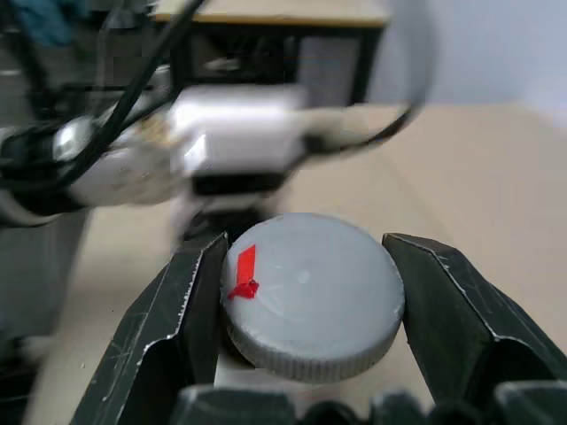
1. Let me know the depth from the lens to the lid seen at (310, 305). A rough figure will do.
Roughly 8 centimeters from the viewpoint.
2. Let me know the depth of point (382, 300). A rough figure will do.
Roughly 8 centimeters from the viewpoint.
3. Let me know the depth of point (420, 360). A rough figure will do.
Roughly 8 centimeters from the viewpoint.
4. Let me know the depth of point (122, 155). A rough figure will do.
Roughly 21 centimeters from the viewpoint.
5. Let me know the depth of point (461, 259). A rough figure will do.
Roughly 7 centimeters from the viewpoint.
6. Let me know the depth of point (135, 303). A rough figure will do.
Roughly 7 centimeters from the viewpoint.
